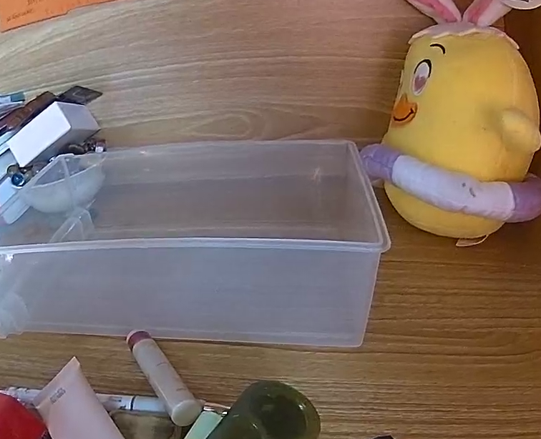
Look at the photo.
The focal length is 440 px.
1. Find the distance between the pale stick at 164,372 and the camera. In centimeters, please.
about 21 centimeters
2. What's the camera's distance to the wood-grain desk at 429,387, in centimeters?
about 23 centimeters
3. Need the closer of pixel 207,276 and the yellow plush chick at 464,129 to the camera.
pixel 207,276
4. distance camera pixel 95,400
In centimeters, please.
about 17 centimeters
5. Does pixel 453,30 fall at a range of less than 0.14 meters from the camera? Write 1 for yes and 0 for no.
0
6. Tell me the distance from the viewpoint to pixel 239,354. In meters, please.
about 0.25 meters
